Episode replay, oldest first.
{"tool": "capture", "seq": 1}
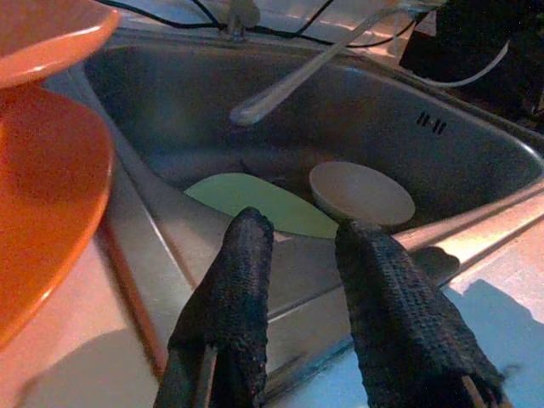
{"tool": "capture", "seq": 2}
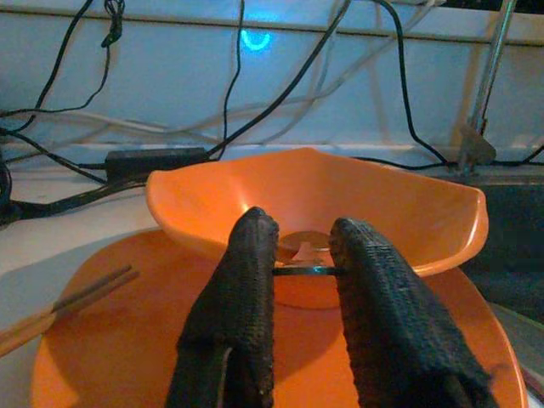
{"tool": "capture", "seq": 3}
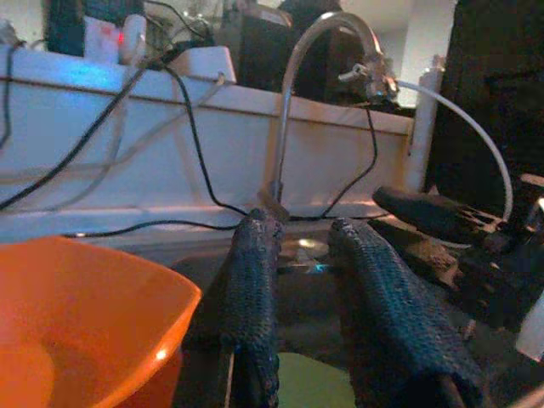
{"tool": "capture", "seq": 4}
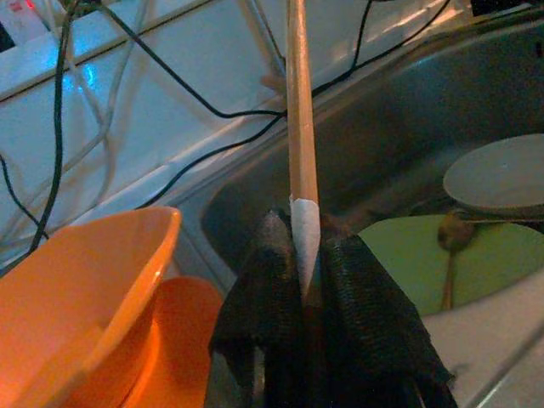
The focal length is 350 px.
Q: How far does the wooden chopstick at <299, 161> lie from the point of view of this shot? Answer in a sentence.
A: Its depth is about 92 millimetres.
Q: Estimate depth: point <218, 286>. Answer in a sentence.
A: I'd estimate 239 millimetres.
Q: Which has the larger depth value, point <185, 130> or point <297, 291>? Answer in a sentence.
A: It's point <185, 130>.
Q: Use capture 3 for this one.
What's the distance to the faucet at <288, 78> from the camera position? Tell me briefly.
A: Around 538 millimetres.
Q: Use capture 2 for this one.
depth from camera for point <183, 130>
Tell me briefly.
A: 495 millimetres from the camera.
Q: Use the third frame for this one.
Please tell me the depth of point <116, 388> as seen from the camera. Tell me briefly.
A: 153 millimetres or so.
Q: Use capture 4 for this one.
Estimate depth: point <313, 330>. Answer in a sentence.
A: I'd say 68 millimetres.
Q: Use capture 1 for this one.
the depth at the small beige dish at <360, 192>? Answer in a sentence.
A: It's roughly 535 millimetres from the lens.
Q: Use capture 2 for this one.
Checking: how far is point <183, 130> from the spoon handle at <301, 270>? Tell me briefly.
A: About 445 millimetres, straight-line.
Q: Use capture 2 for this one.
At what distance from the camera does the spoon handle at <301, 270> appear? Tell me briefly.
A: Maybe 91 millimetres.
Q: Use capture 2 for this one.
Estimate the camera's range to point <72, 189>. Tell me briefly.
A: Somewhere near 403 millimetres.
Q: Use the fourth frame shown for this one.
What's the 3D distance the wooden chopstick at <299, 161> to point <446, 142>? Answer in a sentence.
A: The distance is about 528 millimetres.
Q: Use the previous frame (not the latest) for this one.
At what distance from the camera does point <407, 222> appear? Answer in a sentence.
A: It's about 223 millimetres away.
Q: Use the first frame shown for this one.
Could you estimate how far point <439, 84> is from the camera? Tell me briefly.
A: Roughly 548 millimetres.
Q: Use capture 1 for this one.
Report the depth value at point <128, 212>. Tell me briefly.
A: Maybe 149 millimetres.
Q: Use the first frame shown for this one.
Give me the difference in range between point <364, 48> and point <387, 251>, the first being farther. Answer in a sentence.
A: That's about 606 millimetres.
